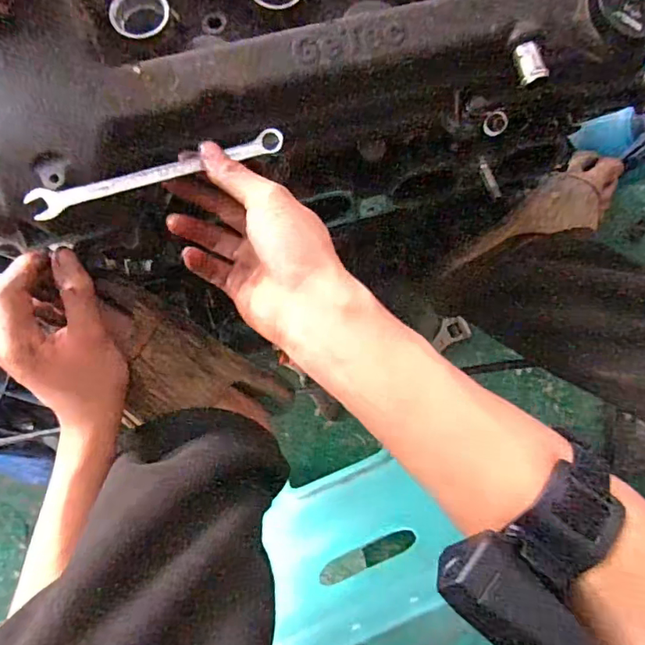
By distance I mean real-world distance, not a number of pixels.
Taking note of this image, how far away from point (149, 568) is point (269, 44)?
29.4cm

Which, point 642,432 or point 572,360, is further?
point 572,360

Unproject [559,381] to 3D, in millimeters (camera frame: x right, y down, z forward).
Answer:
(240, 60, 520)

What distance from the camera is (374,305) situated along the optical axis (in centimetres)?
27.8

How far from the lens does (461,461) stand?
256mm

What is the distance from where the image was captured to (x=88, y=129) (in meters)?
0.31

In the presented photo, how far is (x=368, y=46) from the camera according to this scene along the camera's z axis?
0.31m

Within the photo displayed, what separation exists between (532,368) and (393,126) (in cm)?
30.4

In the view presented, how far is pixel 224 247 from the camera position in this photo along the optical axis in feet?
1.16

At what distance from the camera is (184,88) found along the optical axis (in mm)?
307

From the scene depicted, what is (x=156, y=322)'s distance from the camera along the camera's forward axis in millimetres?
388

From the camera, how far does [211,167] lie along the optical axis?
0.31 m

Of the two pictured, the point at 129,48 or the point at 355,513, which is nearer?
the point at 129,48

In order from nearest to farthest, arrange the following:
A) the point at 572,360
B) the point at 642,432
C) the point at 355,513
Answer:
1. the point at 642,432
2. the point at 572,360
3. the point at 355,513

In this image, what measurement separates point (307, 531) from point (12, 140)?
570 millimetres

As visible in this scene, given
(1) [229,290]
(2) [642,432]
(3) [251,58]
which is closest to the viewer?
(3) [251,58]

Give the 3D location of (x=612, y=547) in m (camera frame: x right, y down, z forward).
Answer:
(0.130, 0.101, 0.230)

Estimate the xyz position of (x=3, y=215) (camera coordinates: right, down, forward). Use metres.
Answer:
(-0.200, -0.067, 0.321)

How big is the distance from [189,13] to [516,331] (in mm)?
420

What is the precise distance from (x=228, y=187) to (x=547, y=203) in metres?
0.37

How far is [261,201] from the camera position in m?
0.29

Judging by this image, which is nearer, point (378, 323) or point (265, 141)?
point (378, 323)

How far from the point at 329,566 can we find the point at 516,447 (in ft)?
1.39
